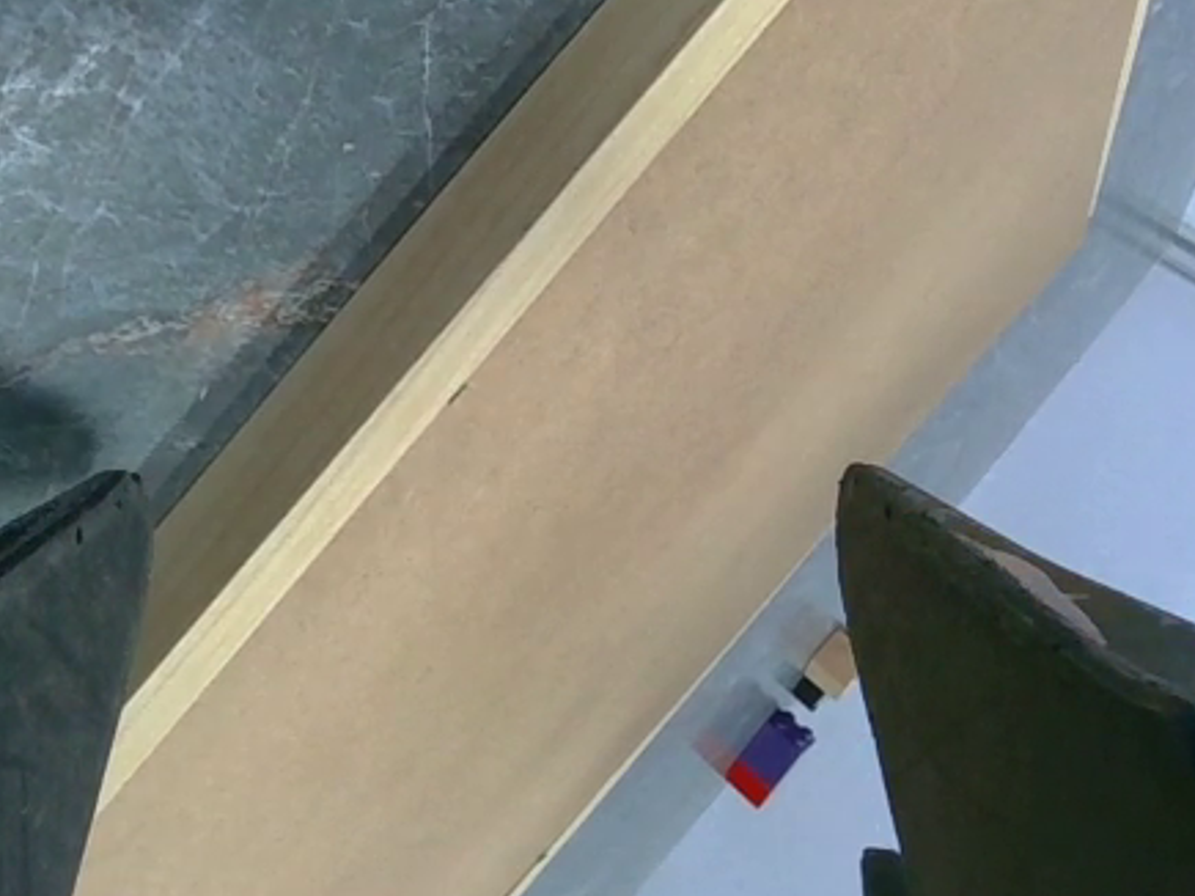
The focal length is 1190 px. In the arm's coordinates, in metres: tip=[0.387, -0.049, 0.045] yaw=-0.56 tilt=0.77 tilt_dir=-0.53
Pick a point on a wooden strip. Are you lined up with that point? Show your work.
Wooden strip: pixel (438, 303)
Going straight down, the gripper lands at: (320, 346)
Gap right in the image ≈ 0.016 m
Gap up in the image ≈ 0.003 m
Image right, in the arm's axes = (cos(yaw), sin(yaw)) = (cos(-0.56), sin(-0.56)) = (0.847, -0.531)
Image up, in the arm's axes = (-sin(yaw), cos(yaw)) = (0.531, 0.847)
Move = gap right × image right + gap up × image up = 0.016 × (0.847, -0.531) + 0.003 × (0.531, 0.847) = (0.015, -0.006) m
Goal = tip + move = (0.387, -0.049) + (0.015, -0.006) = (0.402, -0.055) m
Length of the move = √(0.015² + (-0.006)²) = 0.016 m
Lined up (within 0.02 m)? 0.016 < 0.02, so yes
